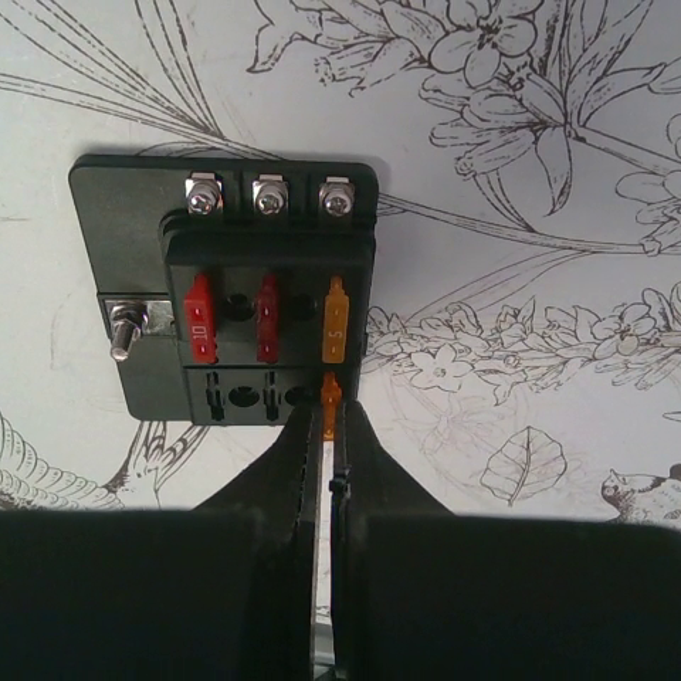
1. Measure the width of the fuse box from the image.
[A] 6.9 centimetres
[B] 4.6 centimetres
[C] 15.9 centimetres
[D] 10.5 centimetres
A
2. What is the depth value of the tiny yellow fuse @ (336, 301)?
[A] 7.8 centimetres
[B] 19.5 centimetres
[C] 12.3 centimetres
C
